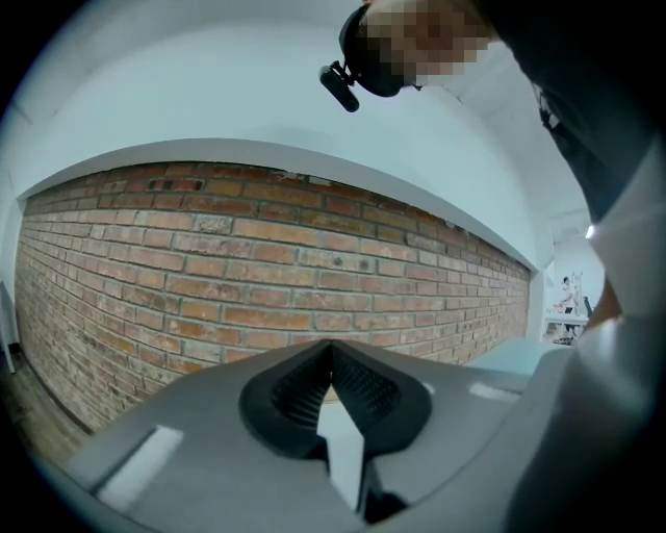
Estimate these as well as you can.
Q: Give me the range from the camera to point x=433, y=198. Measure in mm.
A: roughly 420mm
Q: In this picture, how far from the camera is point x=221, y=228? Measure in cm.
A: roughly 36.3cm
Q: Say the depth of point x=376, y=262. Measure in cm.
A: roughly 48.1cm
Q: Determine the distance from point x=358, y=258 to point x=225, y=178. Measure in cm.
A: roughly 46.4cm
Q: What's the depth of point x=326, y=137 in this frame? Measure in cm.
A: roughly 31.4cm
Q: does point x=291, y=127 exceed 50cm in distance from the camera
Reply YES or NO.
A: NO
